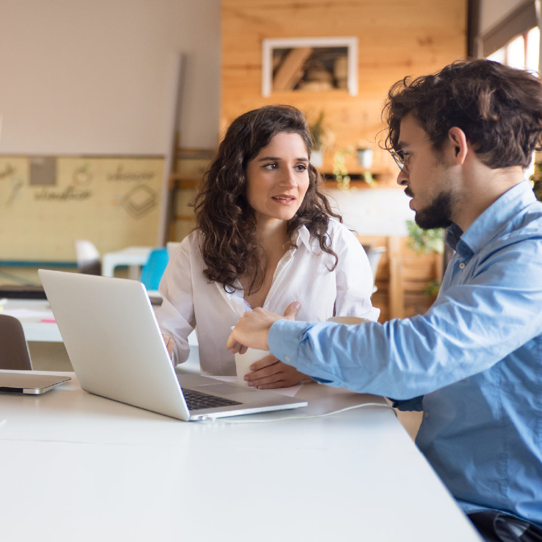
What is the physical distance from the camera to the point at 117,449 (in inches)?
33.7

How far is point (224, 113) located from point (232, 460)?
464 cm

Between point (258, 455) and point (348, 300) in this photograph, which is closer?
point (258, 455)

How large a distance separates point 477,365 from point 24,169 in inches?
241

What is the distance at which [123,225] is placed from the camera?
241 inches

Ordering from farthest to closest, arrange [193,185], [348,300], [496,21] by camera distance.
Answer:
[193,185] → [496,21] → [348,300]

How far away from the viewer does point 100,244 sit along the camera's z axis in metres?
6.20

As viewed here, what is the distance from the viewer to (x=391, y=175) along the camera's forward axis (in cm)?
498

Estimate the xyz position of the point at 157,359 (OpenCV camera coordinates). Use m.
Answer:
(-0.17, 0.13, 0.94)

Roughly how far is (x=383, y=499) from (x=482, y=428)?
0.34 m

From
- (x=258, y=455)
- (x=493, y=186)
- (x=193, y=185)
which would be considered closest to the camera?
(x=258, y=455)

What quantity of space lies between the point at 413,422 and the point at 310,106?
291 centimetres

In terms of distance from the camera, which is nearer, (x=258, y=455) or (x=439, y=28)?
(x=258, y=455)

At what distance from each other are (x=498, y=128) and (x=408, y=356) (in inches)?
17.5

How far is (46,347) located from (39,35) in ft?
16.7

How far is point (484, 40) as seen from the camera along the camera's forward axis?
4.59 meters

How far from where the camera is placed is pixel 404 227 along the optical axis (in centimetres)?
509

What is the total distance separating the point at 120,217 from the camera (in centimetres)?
612

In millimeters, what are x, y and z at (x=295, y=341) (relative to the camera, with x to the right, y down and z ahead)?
(37, 108, 947)

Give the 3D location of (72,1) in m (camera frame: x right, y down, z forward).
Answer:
(-1.97, -2.68, 6.18)

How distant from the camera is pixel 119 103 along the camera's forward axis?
6.17 metres

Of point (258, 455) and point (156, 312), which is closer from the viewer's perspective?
point (258, 455)

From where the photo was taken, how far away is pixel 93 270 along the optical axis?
4.09 meters
